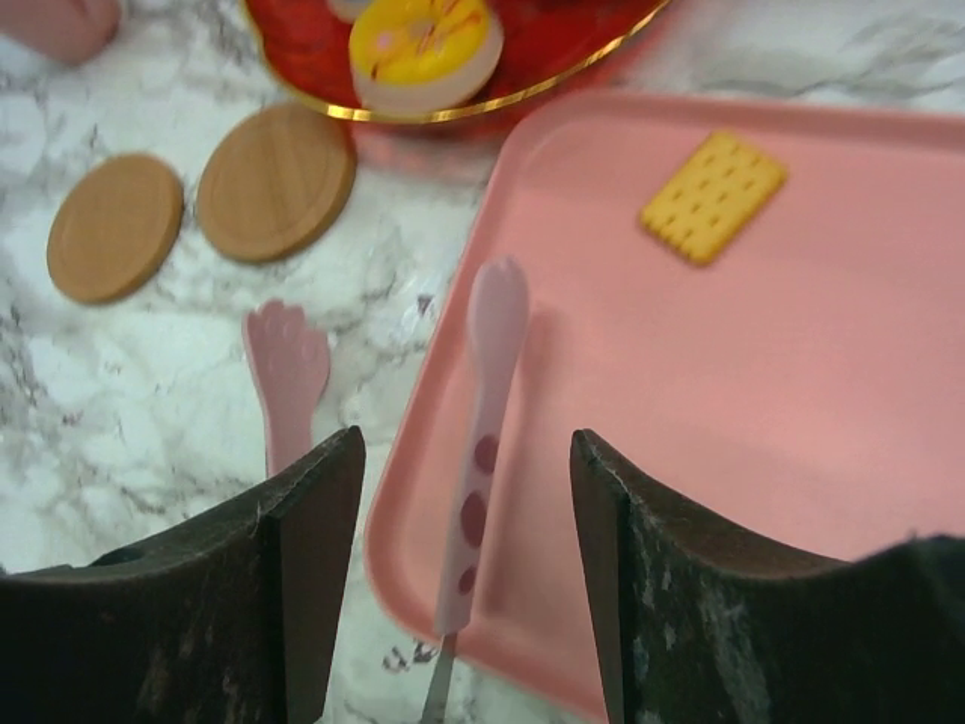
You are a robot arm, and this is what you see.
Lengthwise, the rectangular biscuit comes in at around 0.05 m.
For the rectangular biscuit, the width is 0.03 m.
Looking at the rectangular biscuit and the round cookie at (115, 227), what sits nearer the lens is the rectangular biscuit.
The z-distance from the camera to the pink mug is 0.36 m.
